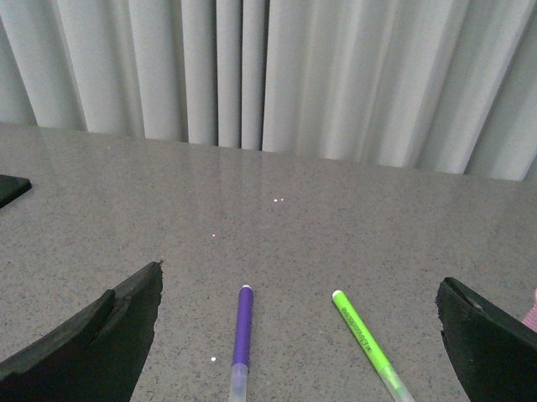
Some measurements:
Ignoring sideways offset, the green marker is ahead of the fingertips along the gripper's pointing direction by 9.7 centimeters.
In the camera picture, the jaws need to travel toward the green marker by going down.
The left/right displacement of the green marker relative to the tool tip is 10.8 centimeters right.
